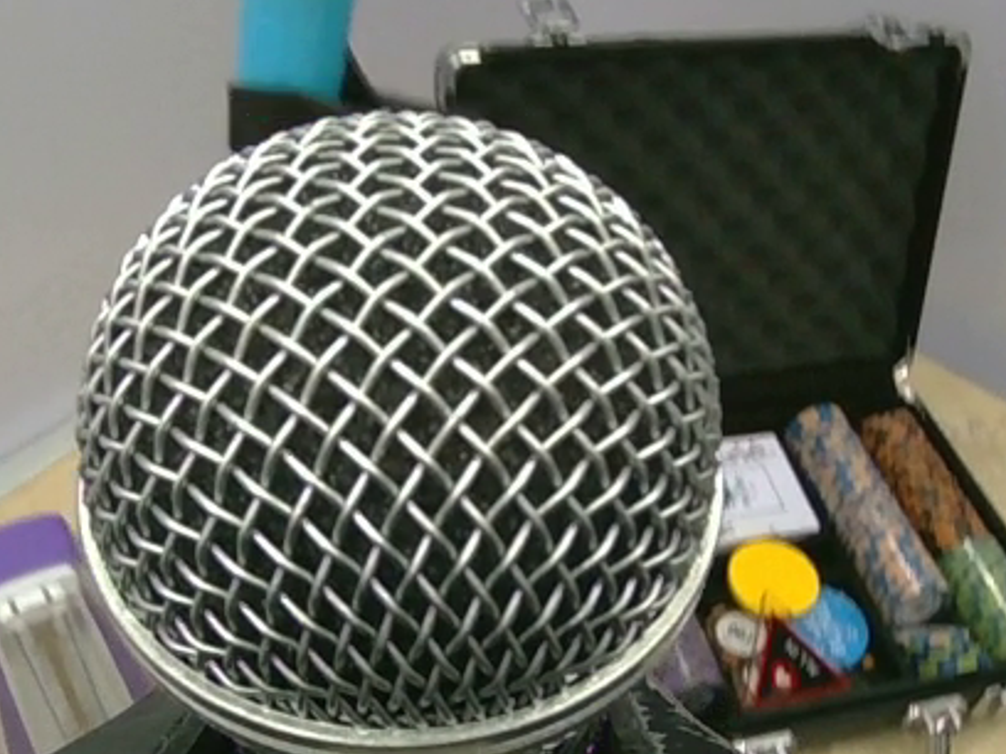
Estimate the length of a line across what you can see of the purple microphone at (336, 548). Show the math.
Actual size: about 4.4 cm
Edges: (80, 442), (641, 674)
Size in pixels = sqrt((641 - 80)^2 + (674 - 442)^2) = 607 px
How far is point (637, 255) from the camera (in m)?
0.077
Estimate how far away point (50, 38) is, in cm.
51.7
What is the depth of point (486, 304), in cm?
7.0
